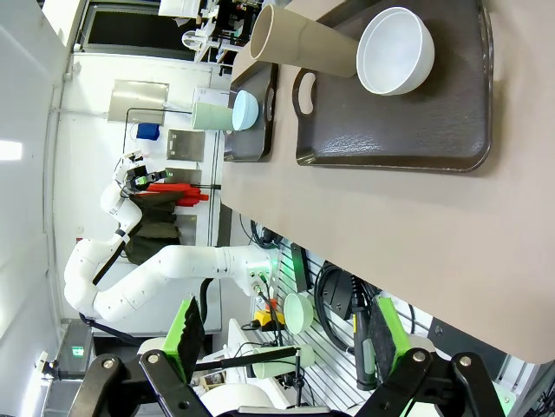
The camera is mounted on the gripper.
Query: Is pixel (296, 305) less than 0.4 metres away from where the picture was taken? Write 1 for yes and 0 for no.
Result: 0
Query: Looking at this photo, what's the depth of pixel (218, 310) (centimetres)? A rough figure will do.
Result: 466 centimetres
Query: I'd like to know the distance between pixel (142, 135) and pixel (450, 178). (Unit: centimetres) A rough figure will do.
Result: 445 centimetres
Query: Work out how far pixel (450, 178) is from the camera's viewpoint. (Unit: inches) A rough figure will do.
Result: 12 inches
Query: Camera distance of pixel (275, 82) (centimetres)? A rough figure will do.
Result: 75 centimetres
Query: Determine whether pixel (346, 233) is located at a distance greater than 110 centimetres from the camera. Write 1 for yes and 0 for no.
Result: 0
